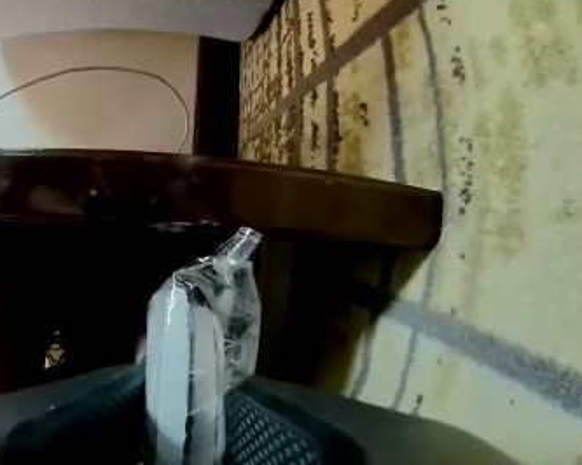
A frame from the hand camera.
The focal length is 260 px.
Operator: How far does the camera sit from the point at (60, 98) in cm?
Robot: roughly 43.0 cm
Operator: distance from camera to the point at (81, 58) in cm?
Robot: roughly 44.2 cm
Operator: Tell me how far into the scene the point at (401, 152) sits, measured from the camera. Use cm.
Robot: roughly 19.9 cm
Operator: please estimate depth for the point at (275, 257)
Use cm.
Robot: roughly 13.0 cm
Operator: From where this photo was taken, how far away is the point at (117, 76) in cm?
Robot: roughly 49.2 cm
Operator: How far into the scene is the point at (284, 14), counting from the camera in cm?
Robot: roughly 37.0 cm
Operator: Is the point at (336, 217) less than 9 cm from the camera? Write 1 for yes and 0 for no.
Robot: 0
